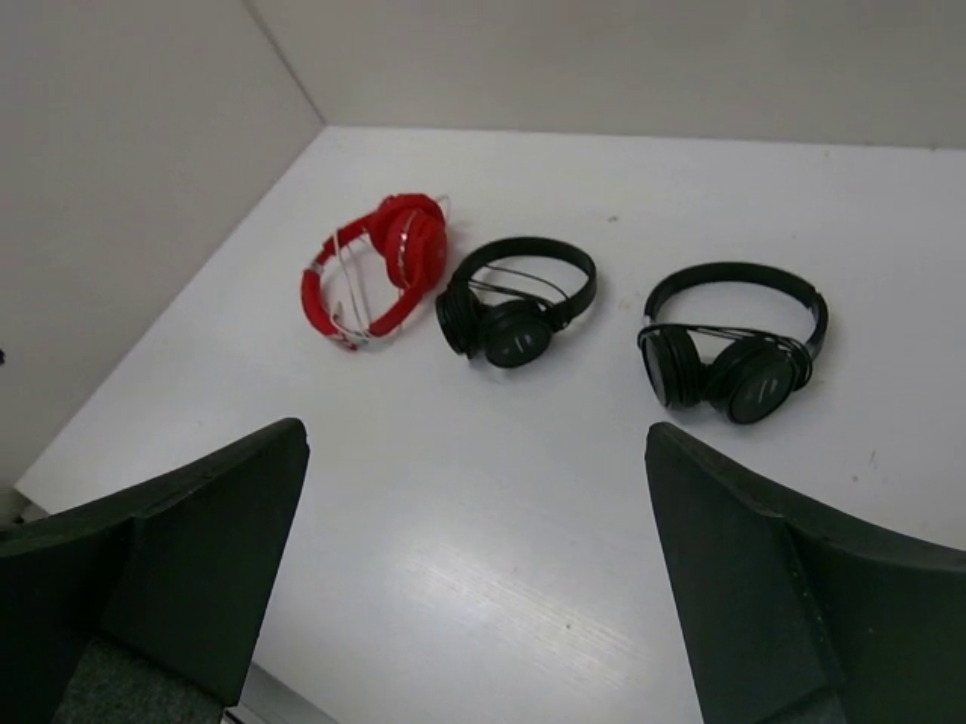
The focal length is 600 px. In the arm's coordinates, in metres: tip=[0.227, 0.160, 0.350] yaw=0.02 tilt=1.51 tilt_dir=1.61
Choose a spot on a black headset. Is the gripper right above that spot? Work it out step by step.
Black headset: at (762, 365)
Where the gripper would land: (647, 663)
Error right in the image ~ 0.120 m
Error up in the image ~ 0.187 m
Image right, in the arm's axes = (cos(yaw), sin(yaw)) = (cos(0.02), sin(0.02)) = (1.000, 0.020)
Image up, in the arm's axes = (-sin(yaw), cos(yaw)) = (-0.020, 1.000)
Move = error right * image right + error up * image up = 0.120 * (1.000, 0.020) + 0.187 * (-0.020, 1.000) = (0.116, 0.189) m
Target = tip + move = (0.227, 0.160) + (0.116, 0.189) = (0.343, 0.349) m
Length of the move = sqrt(0.116**2 + 0.189**2) = 0.222 m
Lined up (within 0.02 m)? 0.222 >= 0.02, so no
